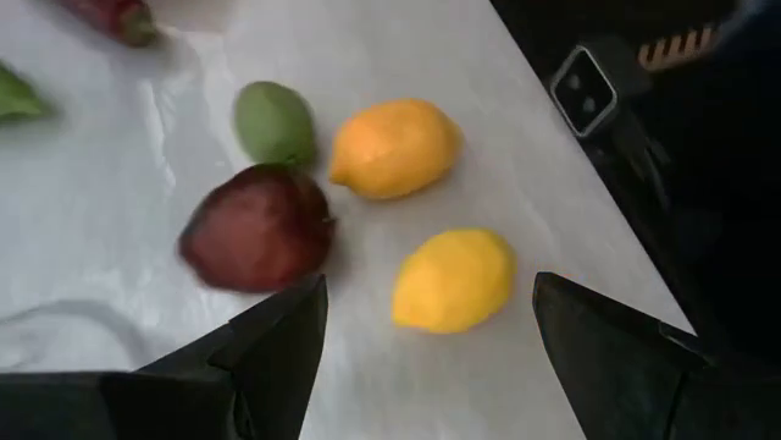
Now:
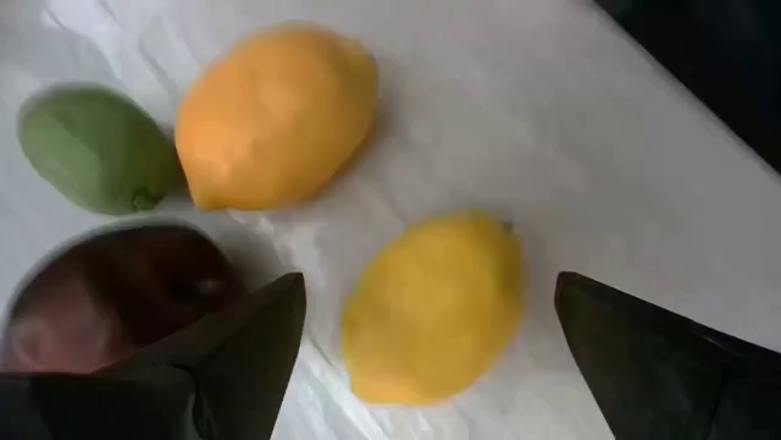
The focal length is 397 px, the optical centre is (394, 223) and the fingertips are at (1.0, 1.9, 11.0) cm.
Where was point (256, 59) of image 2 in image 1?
[408, 109]
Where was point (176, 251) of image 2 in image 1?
[316, 194]
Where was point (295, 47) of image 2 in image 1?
[429, 113]
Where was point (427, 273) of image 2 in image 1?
[468, 249]
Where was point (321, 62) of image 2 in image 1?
[440, 126]
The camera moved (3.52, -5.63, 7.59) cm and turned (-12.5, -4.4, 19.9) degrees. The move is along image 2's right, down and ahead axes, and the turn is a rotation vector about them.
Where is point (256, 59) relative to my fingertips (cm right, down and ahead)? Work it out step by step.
Match in image 1: (408, 109)
Lens distortion: small
Corrected for the turn = (408, 109) rotated by (12.5, 4.4, -19.9) degrees = (381, 6)
Shift in x = 381 - 256 = 125 px
Pixels from centre = 381 - 394 = -13 px
Depth = (focal length * move right - pixels from centre * move ahead) / shift = (397 * 3.52 - (-13) * 7.59) / 125 = (1397.44 - (-98.67)) / 125 = 1496.11 / 125 = 12.0 cm
Right of the camera = (x - centre x) * depth / focal length = (256 - 394) * 12.0 / 397 = -4.2 cm
Down from the camera = (y - centre y) * depth / focal length = (59 - 223) * 12.0 / 397 = -5.0 cm
Offset = (right, down, depth) - fingertips = (-4.2, -5.0, 12.0) - (1.0, 1.9, 11.0) = (-5.2, -6.9, 1.0) cm
Between the fingers? no
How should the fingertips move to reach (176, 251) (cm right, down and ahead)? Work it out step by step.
Match in image 1: (316, 194)
Lens distortion: small
Corrected for the turn = (316, 194) rotated by (12.5, 4.4, -19.9) degrees = (324, 131)
Shift in x = 324 - 176 = 148 px
Pixels from centre = 324 - 394 = -70 px
Depth = (focal length * move right - pixels from centre * move ahead) / shift = (397 * 3.52 - (-70) * 7.59) / 148 = (1397.44 - (-531.3)) / 148 = 1928.74 / 148 = 13.0 cm
Right of the camera = (x - centre x) * depth / focal length = (176 - 394) * 13.0 / 397 = -7.1 cm
Down from the camera = (y - centre y) * depth / focal length = (251 - 223) * 13.0 / 397 = 0.9 cm
Offset = (right, down, depth) - fingertips = (-7.1, 0.9, 13.0) - (1.0, 1.9, 11.0) = (-8.1, -1.0, 2.0) cm
Between the fingers? no
